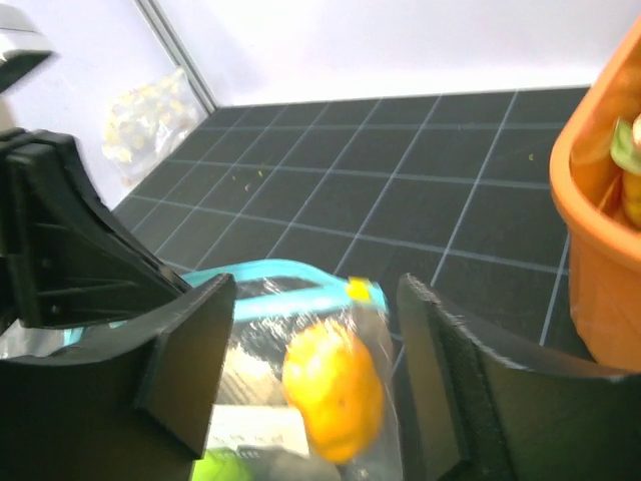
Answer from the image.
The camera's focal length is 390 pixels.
Query: What's the camera depth reading for the surface at (x=281, y=23)?
Result: 677mm.
Query: please estimate depth for the surface at (x=105, y=127)
Result: 723mm.
Query: Tell me if the surface at (x=620, y=362) is nearer to the camera than 100mm. (Y/N)
Result: N.
